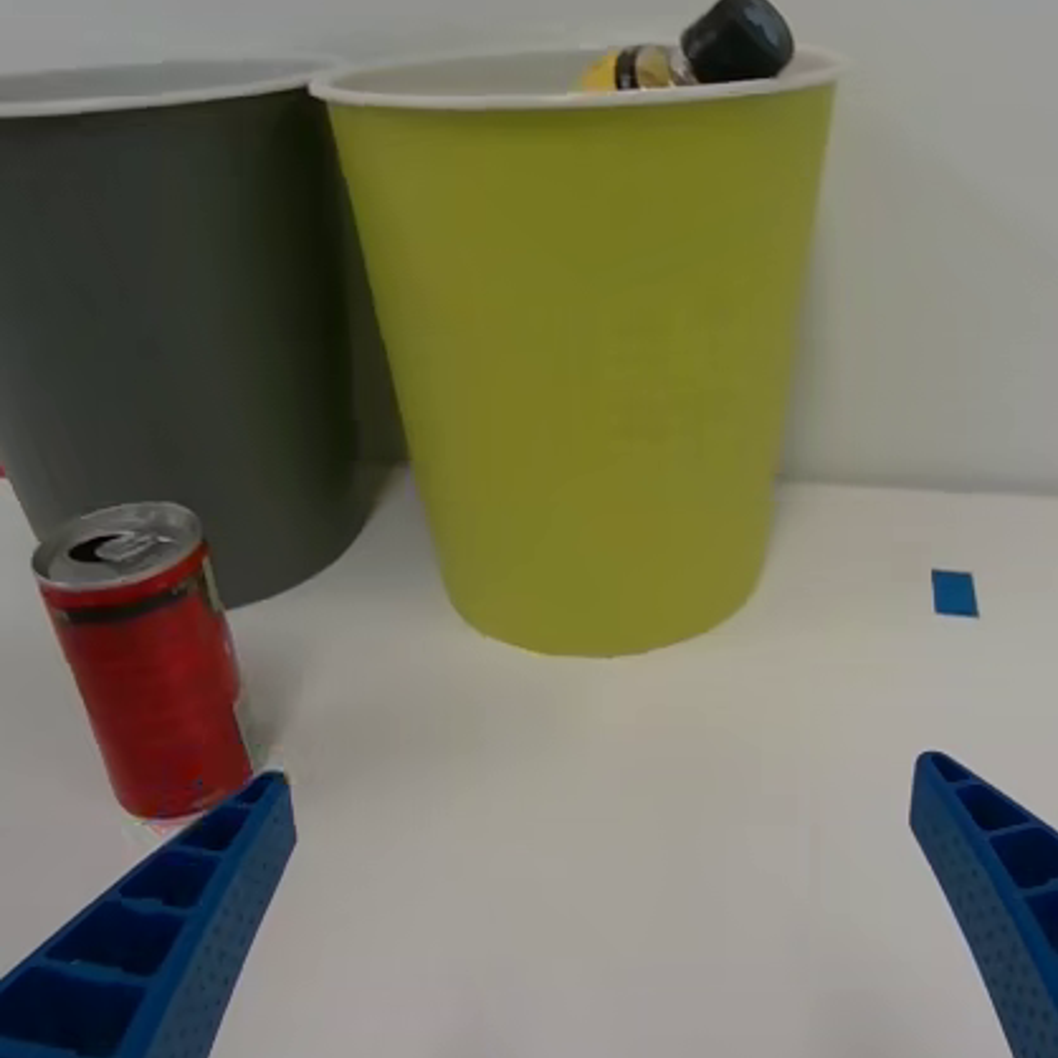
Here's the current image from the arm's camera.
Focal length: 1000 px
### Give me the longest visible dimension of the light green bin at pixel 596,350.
280mm.

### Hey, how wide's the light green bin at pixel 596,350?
167mm.

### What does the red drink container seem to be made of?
It seems to be made of metal.

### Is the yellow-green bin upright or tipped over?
The yellow-green bin is standing upright.

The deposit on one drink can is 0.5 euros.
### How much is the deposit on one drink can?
The deposit on one drink can is 0.5 euros.

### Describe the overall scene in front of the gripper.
Two bins, one dark gray and one yellow-green, stand side by side on a white surface against a pale wall. A red can sits in front of the gray bin, and an item with a black end pokes out of the yellow-green one. A small blue rectangle is on the surface to the right, and two blue gripper fingers reach in from the bottom corners.

